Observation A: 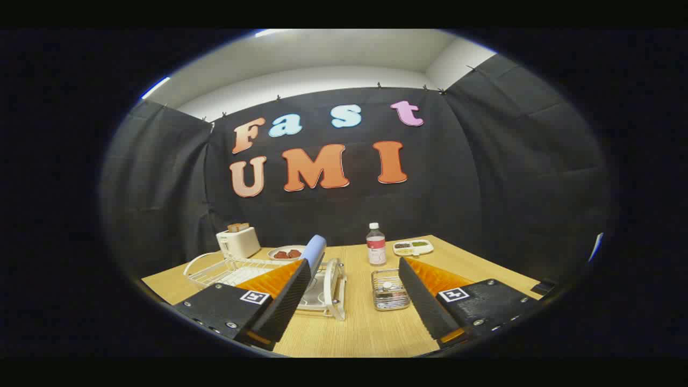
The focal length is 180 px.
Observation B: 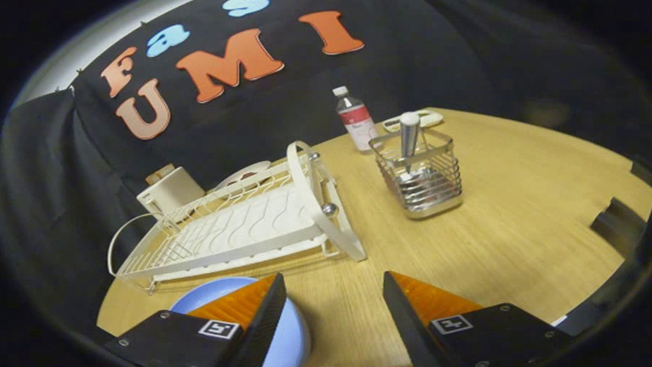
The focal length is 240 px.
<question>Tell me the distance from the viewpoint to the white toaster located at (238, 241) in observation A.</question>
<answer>about 61.6 centimeters</answer>
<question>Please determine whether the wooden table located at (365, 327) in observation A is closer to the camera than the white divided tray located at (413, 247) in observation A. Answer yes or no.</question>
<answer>yes</answer>
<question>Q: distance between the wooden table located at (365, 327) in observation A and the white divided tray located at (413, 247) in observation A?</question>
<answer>about 47.4 centimeters</answer>
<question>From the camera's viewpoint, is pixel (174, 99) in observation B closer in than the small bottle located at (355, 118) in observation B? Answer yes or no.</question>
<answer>no</answer>
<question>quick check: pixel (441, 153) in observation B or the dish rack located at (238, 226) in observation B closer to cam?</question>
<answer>pixel (441, 153) in observation B</answer>
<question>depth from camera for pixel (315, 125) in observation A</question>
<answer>about 89.5 centimeters</answer>
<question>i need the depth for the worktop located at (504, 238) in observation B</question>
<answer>about 18.0 centimeters</answer>
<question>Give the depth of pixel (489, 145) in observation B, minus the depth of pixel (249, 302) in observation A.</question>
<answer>29.1 centimeters</answer>
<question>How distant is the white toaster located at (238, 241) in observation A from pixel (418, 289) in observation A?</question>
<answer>about 74.0 centimeters</answer>
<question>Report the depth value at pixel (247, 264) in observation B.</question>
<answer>about 28.5 centimeters</answer>
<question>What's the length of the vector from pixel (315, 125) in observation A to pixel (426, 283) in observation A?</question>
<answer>about 99.9 centimeters</answer>
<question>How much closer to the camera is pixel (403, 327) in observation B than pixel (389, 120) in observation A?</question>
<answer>78.4 centimeters</answer>
